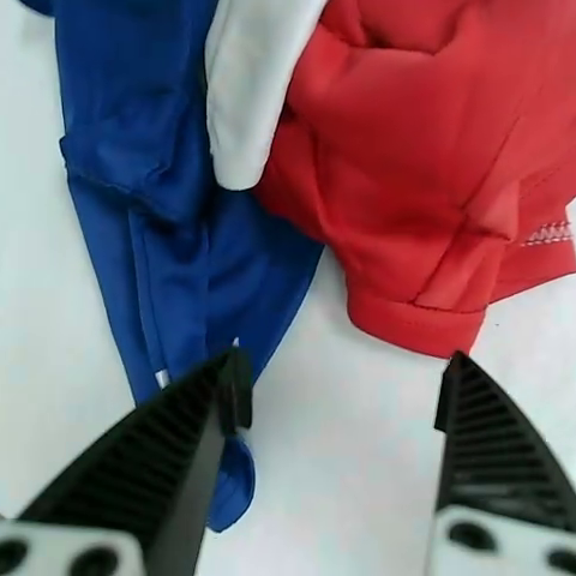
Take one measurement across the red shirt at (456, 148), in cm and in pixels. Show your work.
True span ≈ 9.6 cm
Endpoints: (297, 67), (566, 205)
Apparent span = sqrt((566 - 297)^2 + (205 - 67)^2) = 302 px
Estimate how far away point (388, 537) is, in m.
0.206
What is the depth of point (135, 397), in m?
0.230
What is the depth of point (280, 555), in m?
0.222
